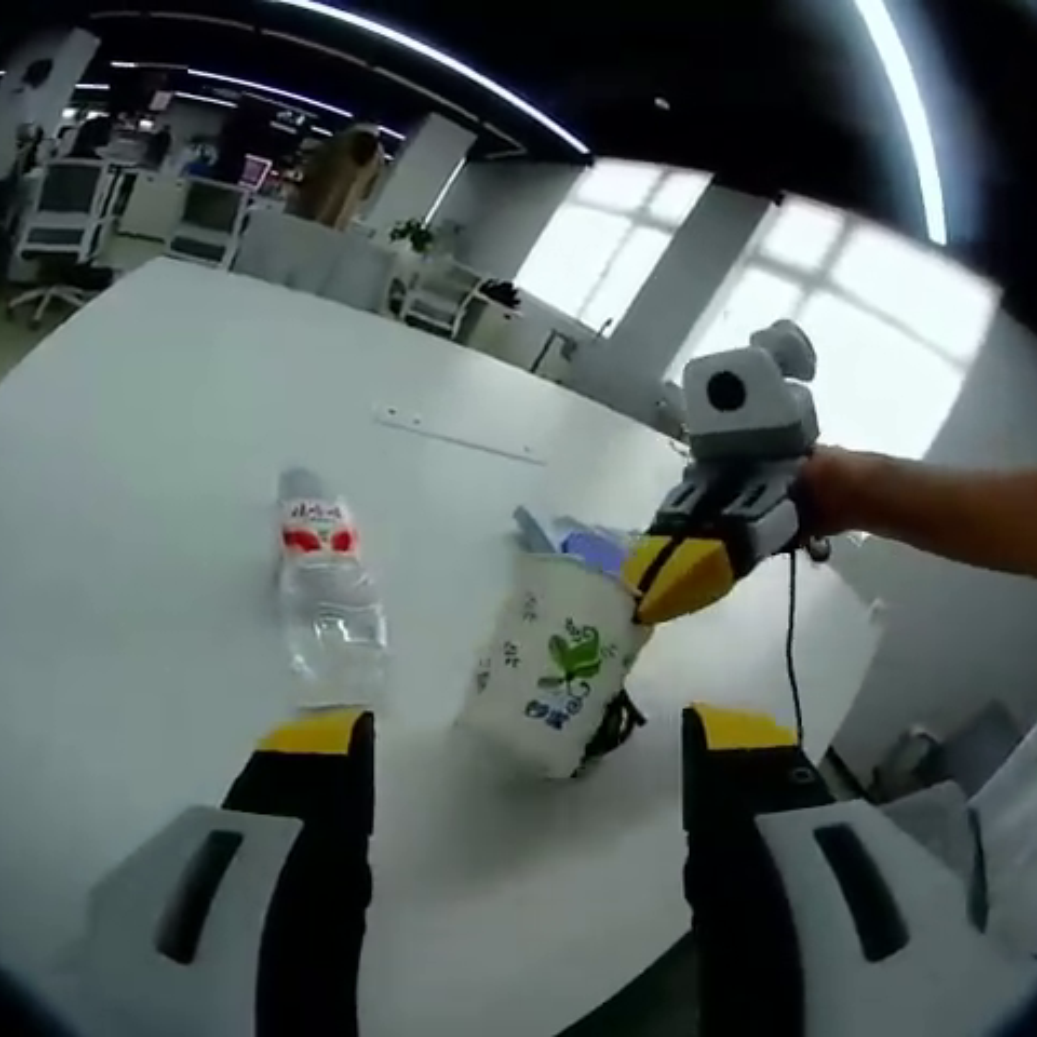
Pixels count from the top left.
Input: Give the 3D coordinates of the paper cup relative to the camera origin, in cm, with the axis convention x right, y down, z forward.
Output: (1.5, 4.9, 17.0)
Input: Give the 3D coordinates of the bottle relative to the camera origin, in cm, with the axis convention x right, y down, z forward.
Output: (-10.5, 4.1, 21.8)
